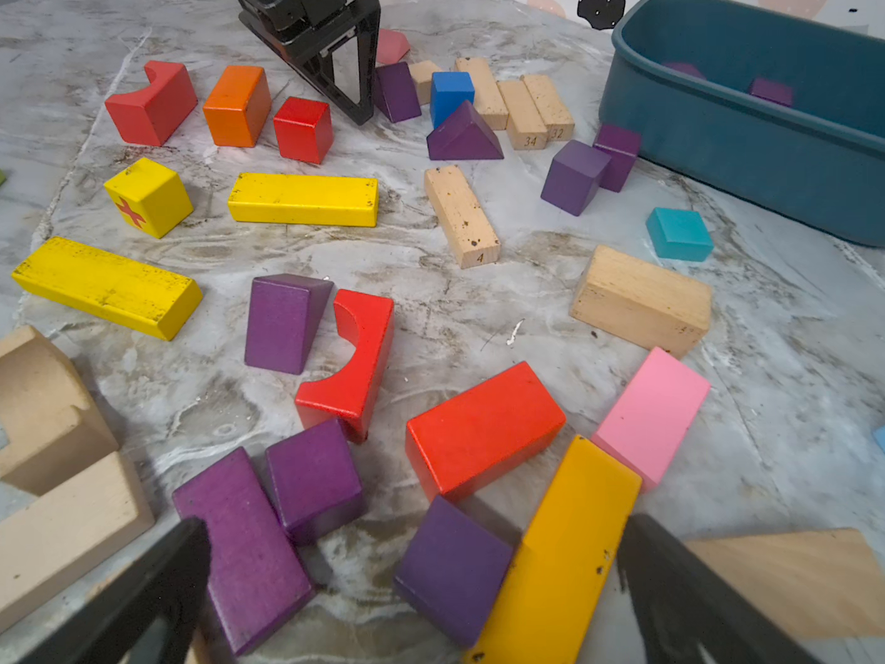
Should a person facing the camera turn left to look at the purple bar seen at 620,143? -> Yes.
Which way should a virtual pan shift the view, right or left, so that the purple bar drifts toward the edge? -> Left.
To crop the purple bar out of the photo while keeping the purple brick seen at 453,568, which edge should you trim from: bottom or top? -> Top.
Flicking between left and right images of a stereo camera here, which would appear to jump more: the purple block seen at 261,589 or the purple bar? -> The purple block.
Knock the purple brick seen at 453,568 into the purple block seen at 261,589: which way does the purple block seen at 261,589 go on camera, right or left? -> Left.
When painting this scene from back to front, would the purple bar be painted before the purple block seen at 261,589? -> Yes.
